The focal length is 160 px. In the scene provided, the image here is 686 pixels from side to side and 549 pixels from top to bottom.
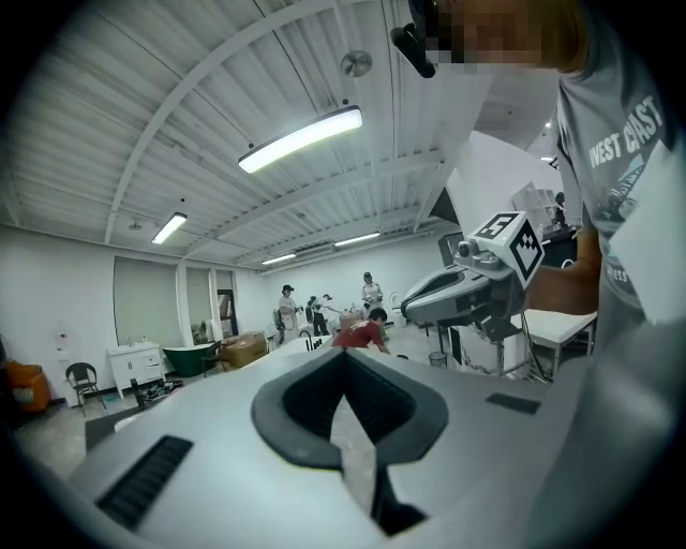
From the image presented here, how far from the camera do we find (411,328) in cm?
410.8

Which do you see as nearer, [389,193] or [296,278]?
[389,193]

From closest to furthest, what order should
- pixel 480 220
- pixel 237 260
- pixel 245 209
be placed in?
pixel 480 220 → pixel 245 209 → pixel 237 260

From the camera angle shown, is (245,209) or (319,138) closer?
(319,138)

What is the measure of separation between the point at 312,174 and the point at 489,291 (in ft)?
7.884

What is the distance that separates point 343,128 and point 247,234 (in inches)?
125.92

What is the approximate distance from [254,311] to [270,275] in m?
1.384

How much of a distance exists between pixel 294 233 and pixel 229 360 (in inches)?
136.52

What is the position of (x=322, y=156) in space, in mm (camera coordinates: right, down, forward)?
(-261, -1415, 1730)

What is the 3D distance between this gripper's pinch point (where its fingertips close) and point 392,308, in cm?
486.0

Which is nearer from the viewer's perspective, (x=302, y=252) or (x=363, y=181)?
(x=363, y=181)

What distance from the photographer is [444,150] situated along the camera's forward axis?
165.5cm

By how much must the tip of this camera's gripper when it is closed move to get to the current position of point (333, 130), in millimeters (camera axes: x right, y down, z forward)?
(-88, -1236, 990)

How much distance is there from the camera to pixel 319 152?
1.672 meters

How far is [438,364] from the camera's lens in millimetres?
1692

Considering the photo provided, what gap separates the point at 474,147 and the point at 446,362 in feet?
8.310

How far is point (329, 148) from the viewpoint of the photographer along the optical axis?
1631 mm

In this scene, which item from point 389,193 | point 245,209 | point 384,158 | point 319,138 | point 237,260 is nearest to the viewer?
point 319,138

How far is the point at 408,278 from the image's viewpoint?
4.707 metres

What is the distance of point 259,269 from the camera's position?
5346 mm

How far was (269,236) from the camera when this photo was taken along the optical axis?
12.304ft

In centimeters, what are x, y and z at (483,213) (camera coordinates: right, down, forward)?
(166.2, -68.2, 150.2)

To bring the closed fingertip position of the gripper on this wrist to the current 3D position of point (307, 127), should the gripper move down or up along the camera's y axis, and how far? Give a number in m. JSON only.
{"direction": "up", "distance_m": 1.210}

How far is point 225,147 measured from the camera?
1.212m

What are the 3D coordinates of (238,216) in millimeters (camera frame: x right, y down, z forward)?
(-1896, -1003, 2549)

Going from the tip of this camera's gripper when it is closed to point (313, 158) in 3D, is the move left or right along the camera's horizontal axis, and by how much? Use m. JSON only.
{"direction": "left", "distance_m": 0.375}

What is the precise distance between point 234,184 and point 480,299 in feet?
8.551
